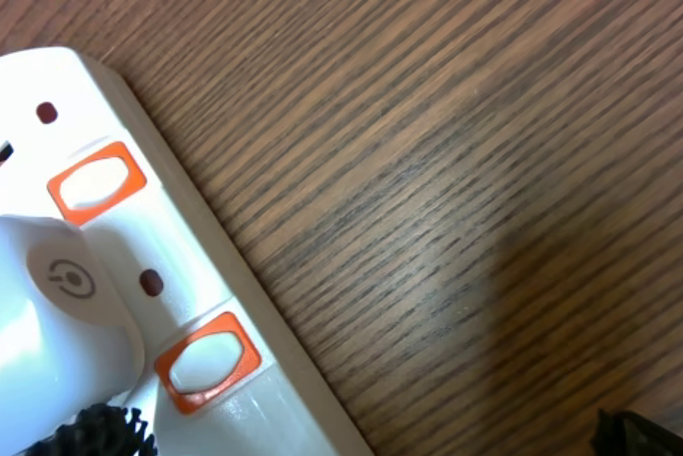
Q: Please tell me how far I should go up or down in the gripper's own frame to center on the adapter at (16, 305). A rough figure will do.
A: up 0.03 meters
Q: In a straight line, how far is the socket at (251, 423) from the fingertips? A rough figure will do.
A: ~0.03 meters
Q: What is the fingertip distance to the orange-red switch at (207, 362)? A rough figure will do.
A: ~0.04 meters
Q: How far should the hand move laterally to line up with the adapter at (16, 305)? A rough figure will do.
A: left 0.06 meters
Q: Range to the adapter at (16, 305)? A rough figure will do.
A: ~0.08 meters
